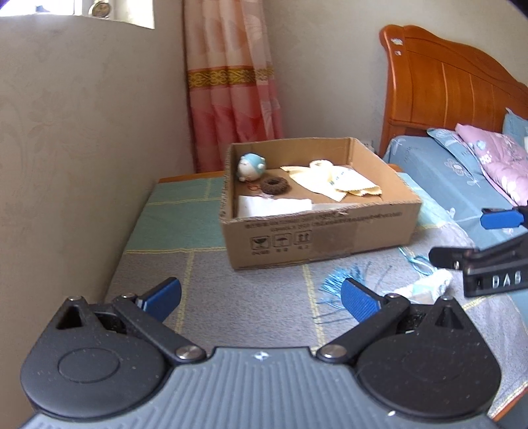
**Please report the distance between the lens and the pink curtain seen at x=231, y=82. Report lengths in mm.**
The depth is 733 mm.

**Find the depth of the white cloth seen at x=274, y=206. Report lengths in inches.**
Depth: 14.1 in.

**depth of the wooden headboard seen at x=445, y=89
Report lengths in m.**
Maybe 0.916 m.

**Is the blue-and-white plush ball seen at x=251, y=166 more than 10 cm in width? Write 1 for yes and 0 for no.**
0

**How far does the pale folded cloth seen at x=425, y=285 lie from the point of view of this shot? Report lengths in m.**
Approximately 0.231 m.

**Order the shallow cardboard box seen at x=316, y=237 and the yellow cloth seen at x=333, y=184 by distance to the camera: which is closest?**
The nearer one is the shallow cardboard box.

